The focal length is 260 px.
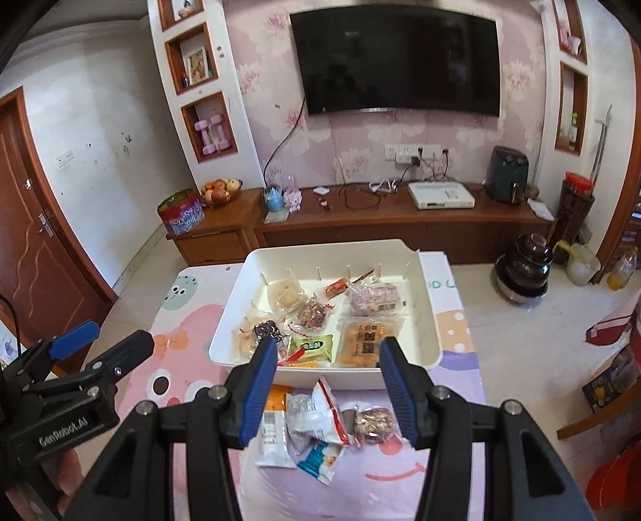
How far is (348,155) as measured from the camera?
1.414 m

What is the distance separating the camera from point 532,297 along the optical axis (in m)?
0.986

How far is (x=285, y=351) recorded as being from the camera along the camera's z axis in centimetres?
38.2

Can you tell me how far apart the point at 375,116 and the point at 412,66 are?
0.368 metres

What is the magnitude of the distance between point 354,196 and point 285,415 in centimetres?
126.5

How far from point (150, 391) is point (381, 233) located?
1169 millimetres

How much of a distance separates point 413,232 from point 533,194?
2.955 ft

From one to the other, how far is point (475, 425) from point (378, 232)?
1.249 metres

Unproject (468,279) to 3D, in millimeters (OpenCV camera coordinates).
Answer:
(840, 98, 1286)

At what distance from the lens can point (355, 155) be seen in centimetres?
140.6

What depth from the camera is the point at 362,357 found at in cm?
33.0

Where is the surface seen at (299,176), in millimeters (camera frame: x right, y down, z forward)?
(-133, -521, 1532)

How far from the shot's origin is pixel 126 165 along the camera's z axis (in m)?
1.793

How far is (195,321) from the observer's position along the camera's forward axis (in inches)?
19.44

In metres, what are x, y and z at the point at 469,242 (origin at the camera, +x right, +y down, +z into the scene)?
(0.816, -0.107, 1.243)

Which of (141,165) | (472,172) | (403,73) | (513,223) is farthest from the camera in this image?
(141,165)

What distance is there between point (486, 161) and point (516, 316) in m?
0.941

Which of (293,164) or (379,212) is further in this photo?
(293,164)

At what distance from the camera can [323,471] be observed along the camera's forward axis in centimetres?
24.3

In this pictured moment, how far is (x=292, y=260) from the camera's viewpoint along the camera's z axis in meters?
0.496

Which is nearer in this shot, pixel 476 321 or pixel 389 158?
pixel 476 321

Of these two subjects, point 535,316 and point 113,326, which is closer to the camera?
point 535,316

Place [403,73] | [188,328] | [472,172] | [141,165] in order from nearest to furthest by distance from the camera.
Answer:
[188,328] < [403,73] < [472,172] < [141,165]
